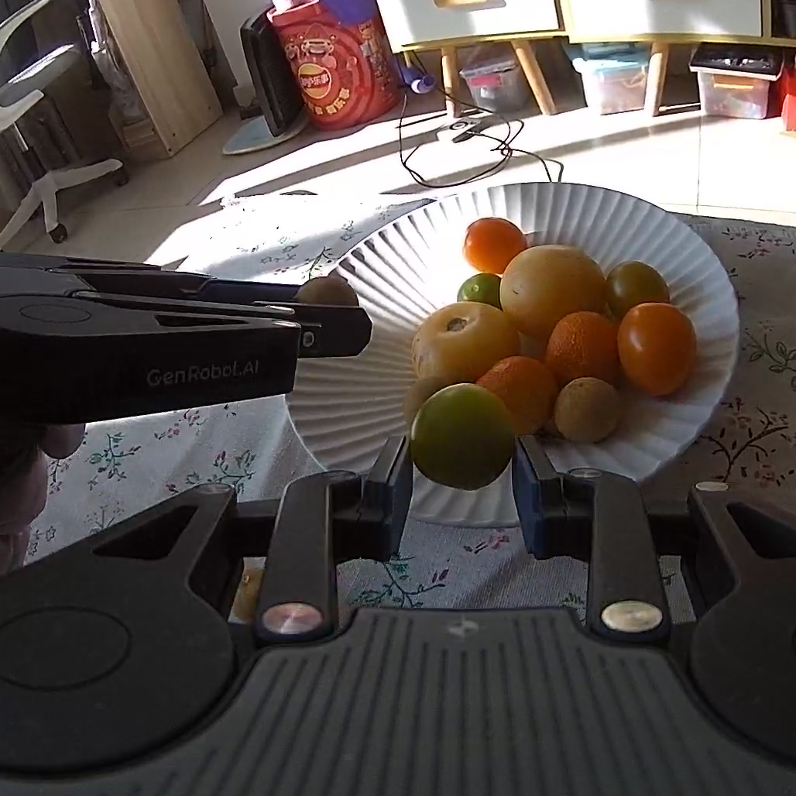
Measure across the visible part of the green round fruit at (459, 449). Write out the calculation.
True size ≈ 2.7 cm
Endpoints: (450, 487), (475, 385)
Apparent size = √((475 - 450)² + (487 - 385)²) = 105 px
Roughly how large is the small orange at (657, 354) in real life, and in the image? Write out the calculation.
True size ≈ 3.6 cm
Endpoints: (657, 303), (657, 396)
Apparent size = 396 - 303 = 93 px
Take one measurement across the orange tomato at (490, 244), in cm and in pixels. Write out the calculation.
True size ≈ 3.0 cm
Endpoints: (470, 266), (510, 223)
Apparent size = √((510 - 470)² + (266 - 223)²) = 59 px
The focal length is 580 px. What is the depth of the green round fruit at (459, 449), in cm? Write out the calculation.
Distance = focal length × true size / apparent size = 580 × 2.7 / 105 = 14.9 cm
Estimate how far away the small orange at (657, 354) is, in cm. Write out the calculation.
Distance = focal length × true size / apparent size = 580 × 3.6 / 93 = 22.5 cm
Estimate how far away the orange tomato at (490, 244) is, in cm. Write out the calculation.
Distance = focal length × true size / apparent size = 580 × 3.0 / 59 = 29.5 cm
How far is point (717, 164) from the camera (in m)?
0.924
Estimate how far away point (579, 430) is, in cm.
20.6
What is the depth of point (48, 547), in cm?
24.8
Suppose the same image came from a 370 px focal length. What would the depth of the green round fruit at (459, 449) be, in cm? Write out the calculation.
Distance = focal length × true size / apparent size = 370 × 2.7 / 105 = 9.5 cm
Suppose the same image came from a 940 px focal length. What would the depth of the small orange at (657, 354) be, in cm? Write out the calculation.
Distance = focal length × true size / apparent size = 940 × 3.6 / 93 = 36.4 cm
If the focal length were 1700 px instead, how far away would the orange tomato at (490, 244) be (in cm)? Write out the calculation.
Distance = focal length × true size / apparent size = 1700 × 3.0 / 59 = 86.4 cm
